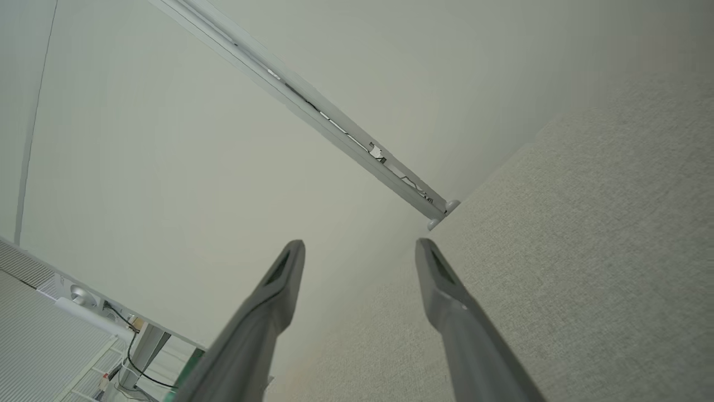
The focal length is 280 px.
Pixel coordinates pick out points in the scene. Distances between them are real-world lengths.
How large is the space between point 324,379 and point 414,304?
0.669ft

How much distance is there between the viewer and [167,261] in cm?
89.9

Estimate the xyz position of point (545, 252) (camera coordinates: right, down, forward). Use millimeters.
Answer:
(170, 27, 246)

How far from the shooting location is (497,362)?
63 mm

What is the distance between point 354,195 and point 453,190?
0.26m

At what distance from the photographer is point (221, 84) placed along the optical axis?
0.65m

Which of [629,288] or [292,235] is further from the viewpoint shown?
[292,235]

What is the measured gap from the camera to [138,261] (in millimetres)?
913

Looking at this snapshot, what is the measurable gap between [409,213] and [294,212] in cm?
32.0

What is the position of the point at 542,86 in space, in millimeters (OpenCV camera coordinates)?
(402, -294, 585)

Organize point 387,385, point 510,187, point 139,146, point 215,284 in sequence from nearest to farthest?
point 387,385
point 510,187
point 139,146
point 215,284

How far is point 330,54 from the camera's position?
605 millimetres

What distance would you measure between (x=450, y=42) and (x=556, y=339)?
59.5 cm

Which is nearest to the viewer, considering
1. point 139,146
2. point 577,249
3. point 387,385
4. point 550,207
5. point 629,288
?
point 629,288

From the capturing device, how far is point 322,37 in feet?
1.94

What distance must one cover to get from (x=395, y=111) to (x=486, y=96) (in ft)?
0.66

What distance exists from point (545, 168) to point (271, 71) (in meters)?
0.59

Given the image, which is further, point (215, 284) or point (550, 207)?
point (215, 284)

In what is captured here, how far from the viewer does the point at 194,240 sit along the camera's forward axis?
854mm

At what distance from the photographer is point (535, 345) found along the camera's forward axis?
0.20 meters

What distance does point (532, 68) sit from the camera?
573 mm

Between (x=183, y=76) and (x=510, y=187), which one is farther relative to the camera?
(x=183, y=76)

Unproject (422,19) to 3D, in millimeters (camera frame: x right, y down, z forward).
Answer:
(135, -413, 556)
